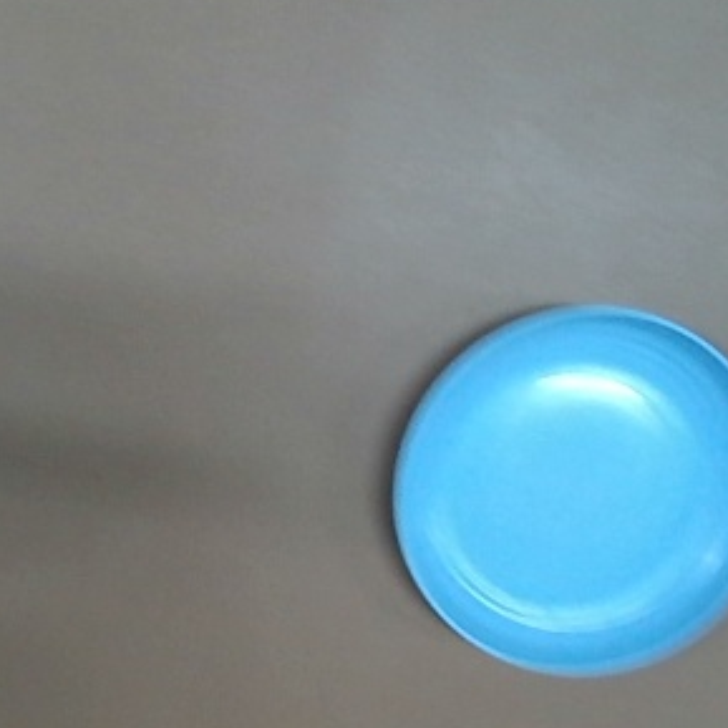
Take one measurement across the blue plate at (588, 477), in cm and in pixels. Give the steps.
True size ≈ 19.5 cm
Edge pixels: (586, 308), (586, 673)
Size in the image = 673 − 308 = 365 px
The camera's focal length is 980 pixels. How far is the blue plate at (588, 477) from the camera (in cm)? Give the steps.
Distance = focal length × true size / size in the image = 980 × 19.5 / 365 = 52.4 cm
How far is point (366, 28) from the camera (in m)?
0.479
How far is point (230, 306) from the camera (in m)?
0.508
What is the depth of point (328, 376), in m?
0.516
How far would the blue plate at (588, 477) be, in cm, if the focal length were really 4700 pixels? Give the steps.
Distance = focal length × true size / size in the image = 4700 × 19.5 / 365 = 251.1 cm
